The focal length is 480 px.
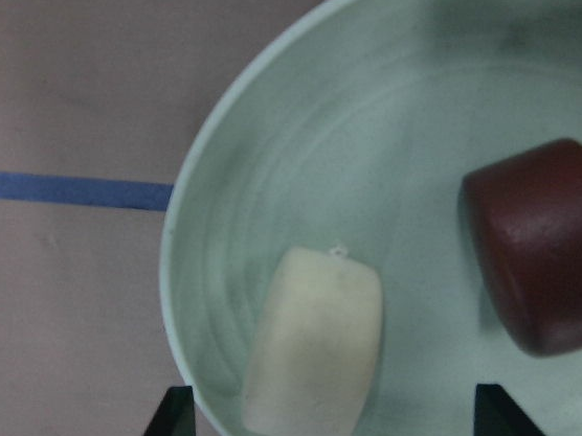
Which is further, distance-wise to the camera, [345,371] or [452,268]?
[452,268]

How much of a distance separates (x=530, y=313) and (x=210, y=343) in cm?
10.2

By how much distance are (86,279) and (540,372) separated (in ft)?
0.574

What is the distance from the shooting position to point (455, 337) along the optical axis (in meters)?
0.178

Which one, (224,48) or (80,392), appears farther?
(80,392)

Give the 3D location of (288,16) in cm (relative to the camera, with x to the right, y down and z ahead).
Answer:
(-0.1, -5.9, 14.2)

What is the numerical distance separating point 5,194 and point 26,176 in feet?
0.037

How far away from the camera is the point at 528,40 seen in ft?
0.446

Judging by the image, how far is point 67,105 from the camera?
15.6 centimetres

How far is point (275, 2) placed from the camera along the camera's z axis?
0.463 feet

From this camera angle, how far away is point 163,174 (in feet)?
0.536

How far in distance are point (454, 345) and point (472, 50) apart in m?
0.105

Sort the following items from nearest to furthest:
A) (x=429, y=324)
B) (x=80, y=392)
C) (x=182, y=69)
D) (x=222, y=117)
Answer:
1. (x=222, y=117)
2. (x=182, y=69)
3. (x=429, y=324)
4. (x=80, y=392)

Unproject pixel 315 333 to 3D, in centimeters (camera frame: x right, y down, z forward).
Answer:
(0.7, 3.4, 14.3)

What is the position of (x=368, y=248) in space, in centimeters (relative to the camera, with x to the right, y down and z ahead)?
(2.7, 1.0, 16.6)

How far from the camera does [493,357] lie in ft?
0.594

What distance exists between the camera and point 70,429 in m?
0.211

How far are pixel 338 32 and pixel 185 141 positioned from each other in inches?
2.42

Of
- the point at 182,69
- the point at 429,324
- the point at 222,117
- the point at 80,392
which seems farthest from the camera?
the point at 80,392

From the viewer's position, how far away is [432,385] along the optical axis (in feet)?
0.613

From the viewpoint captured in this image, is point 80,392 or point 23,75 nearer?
point 23,75

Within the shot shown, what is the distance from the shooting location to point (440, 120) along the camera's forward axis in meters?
0.148
